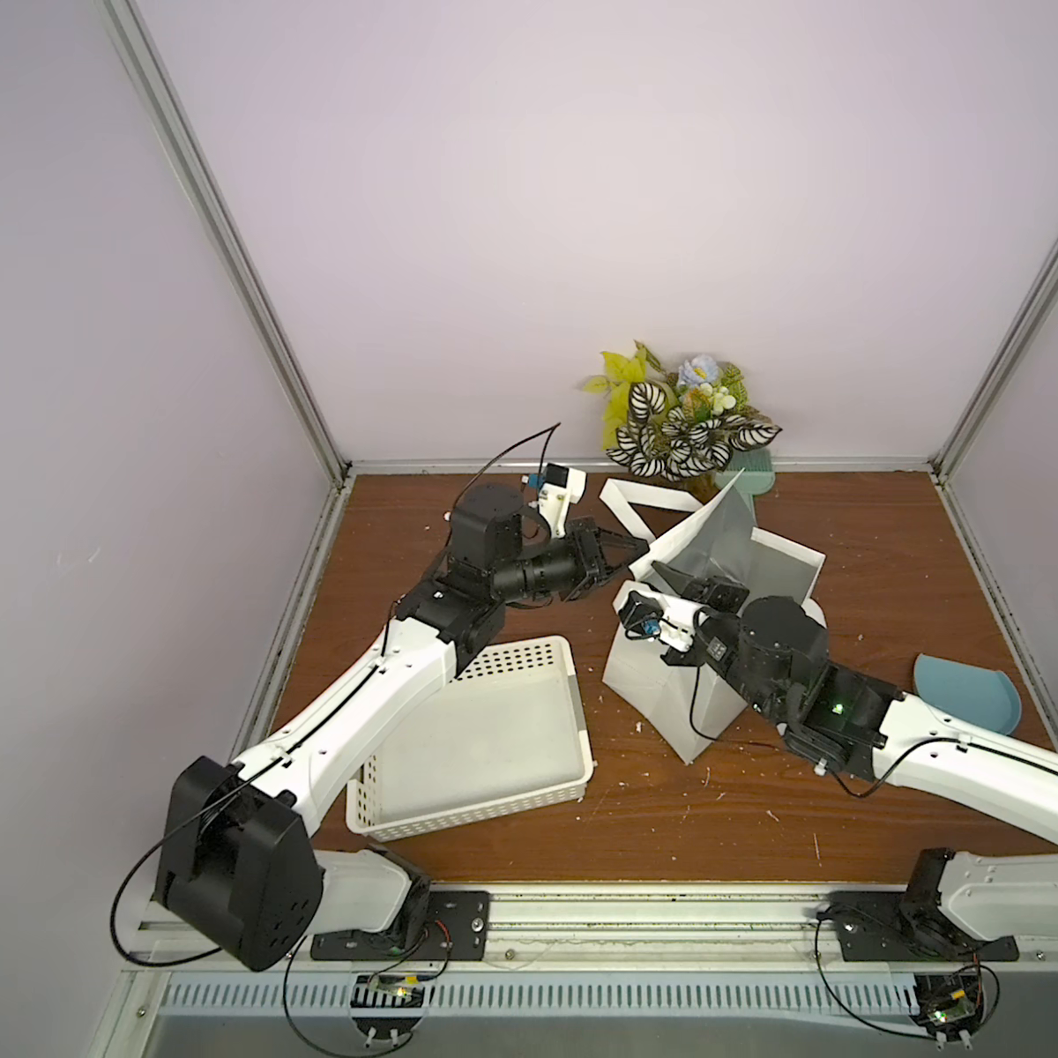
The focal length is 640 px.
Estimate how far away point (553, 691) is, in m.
0.94
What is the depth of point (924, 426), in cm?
118.9
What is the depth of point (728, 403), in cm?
99.8
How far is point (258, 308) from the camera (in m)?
0.97
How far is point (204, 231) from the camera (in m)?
0.88
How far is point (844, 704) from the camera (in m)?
0.55
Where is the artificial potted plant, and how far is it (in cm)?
(685, 423), 94.7 cm
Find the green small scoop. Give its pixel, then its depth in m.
(756, 476), 1.212 m
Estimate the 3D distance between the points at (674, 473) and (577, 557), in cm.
36.6
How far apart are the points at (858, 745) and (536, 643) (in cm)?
49.7
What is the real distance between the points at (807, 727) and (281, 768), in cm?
40.9
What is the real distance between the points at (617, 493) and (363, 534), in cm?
59.7
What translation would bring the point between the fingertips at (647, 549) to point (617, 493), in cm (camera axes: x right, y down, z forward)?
-3.3, -6.6, 3.6
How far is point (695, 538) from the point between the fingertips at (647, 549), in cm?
8.7
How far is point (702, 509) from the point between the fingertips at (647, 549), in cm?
9.5
